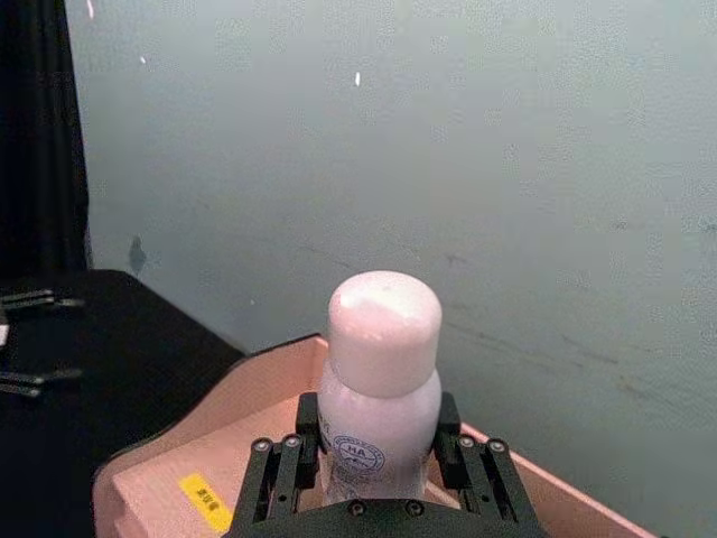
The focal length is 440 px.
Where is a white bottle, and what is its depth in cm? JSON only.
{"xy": [379, 395], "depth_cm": 12.5}
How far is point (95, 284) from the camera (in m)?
0.778
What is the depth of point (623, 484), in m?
0.319
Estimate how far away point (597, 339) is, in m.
0.315
